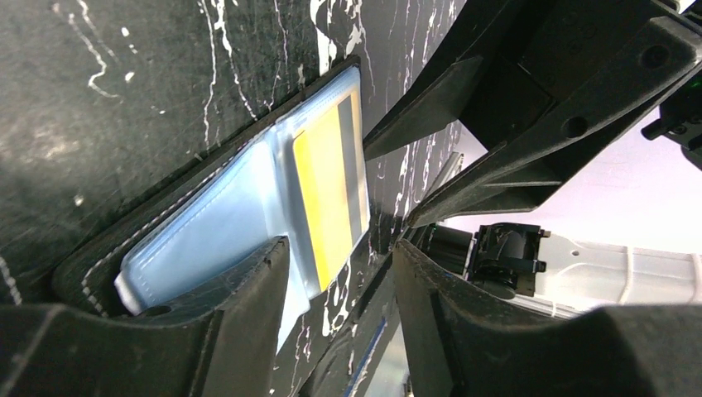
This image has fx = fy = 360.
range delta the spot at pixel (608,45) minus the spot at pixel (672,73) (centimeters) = 2.5
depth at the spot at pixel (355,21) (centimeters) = 17.6
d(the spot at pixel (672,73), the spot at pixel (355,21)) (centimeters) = 12.9
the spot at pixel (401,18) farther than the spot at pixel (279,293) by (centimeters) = 10.5
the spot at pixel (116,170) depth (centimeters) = 8.2
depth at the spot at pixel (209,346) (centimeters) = 6.5
